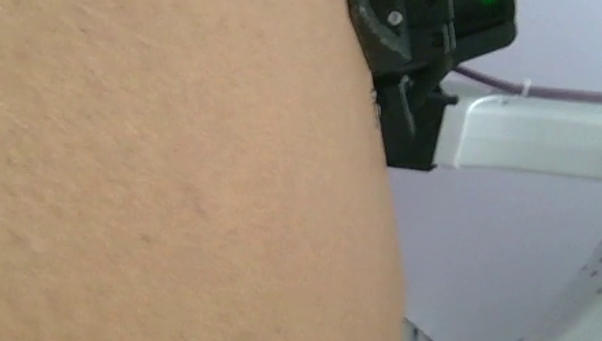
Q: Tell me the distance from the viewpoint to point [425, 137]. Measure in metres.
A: Looks like 0.436m.
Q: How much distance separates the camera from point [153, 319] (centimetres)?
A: It's 8.0cm away.
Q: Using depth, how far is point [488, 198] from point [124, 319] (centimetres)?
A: My estimate is 82.3cm.
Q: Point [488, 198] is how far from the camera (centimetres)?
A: Point [488, 198] sits about 84.8cm away.
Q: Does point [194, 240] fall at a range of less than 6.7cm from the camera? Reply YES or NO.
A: NO.
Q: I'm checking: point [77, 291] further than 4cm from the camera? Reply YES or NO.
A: YES.
